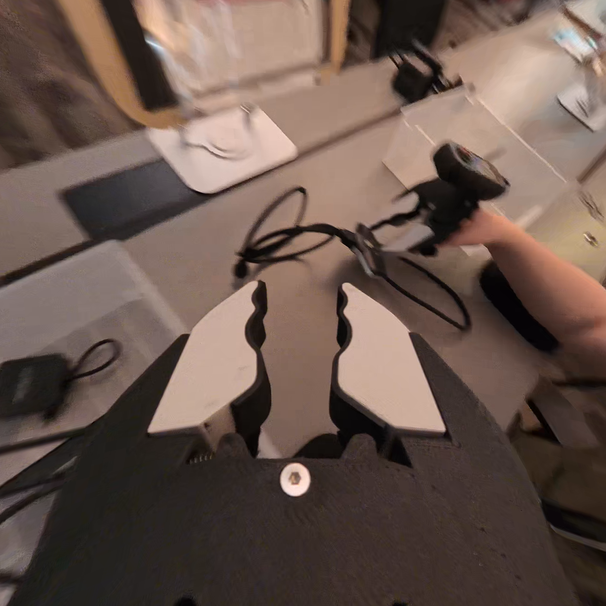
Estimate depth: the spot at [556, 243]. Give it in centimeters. Its depth is about 57.9 cm.
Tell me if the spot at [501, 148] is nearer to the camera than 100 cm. Yes.
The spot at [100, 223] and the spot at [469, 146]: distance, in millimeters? They're about 736 mm apart.
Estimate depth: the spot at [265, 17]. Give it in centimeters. 29.8 cm from the camera.
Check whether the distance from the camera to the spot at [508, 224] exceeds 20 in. No.
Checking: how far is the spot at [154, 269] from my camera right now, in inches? 14.4 in from the camera.
